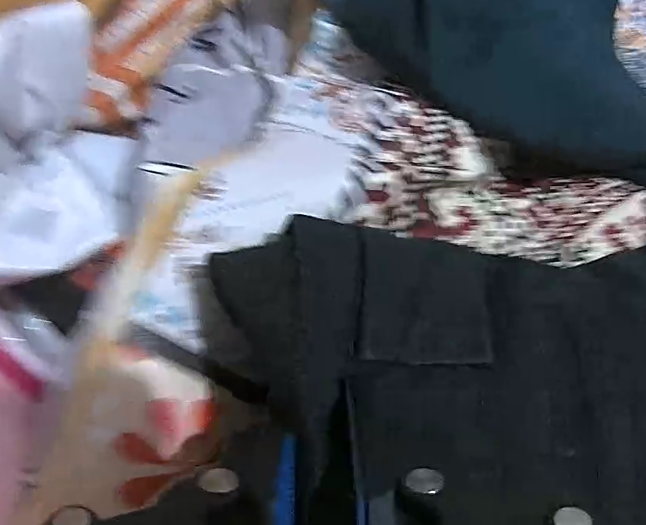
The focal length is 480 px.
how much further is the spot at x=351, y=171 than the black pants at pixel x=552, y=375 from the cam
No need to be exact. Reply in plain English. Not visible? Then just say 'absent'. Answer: Along the optical axis, the spot at x=351, y=171 lies beyond the black pants at pixel x=552, y=375 by 2 in.
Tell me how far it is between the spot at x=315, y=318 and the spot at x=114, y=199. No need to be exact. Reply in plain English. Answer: The real-world distance between the spot at x=315, y=318 and the spot at x=114, y=199 is approximately 6 in.
